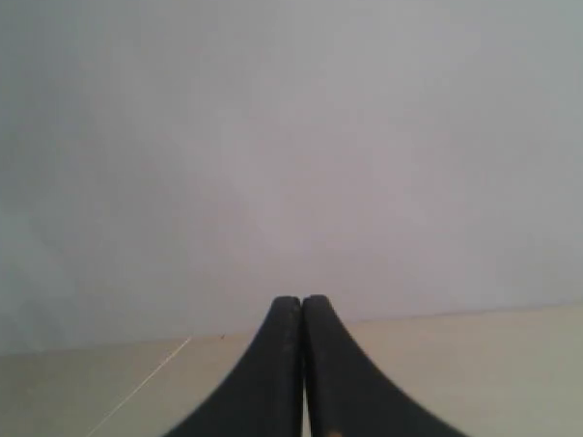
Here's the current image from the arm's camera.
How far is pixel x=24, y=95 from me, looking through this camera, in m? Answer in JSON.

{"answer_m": 0.920}

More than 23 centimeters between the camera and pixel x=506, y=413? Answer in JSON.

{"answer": true}

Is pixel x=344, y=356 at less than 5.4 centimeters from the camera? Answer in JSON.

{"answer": false}

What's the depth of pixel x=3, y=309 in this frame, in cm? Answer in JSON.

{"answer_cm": 137.6}

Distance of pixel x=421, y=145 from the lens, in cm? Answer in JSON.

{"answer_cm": 61.7}

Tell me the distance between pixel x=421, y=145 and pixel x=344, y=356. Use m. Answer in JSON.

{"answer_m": 0.566}

